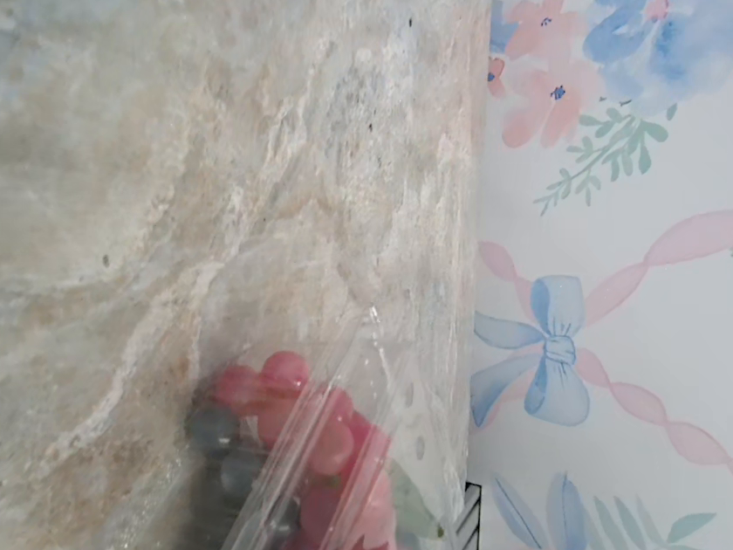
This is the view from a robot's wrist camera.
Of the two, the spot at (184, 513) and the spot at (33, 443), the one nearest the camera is the spot at (33, 443).
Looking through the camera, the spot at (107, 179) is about 16.5 centimetres away.
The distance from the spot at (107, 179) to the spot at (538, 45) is 54.5 centimetres.
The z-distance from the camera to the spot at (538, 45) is 61.7 centimetres.
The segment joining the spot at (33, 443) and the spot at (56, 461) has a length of 1.0 centimetres.
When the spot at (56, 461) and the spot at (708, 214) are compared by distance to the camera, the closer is the spot at (56, 461).
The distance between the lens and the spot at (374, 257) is 35.2 centimetres.
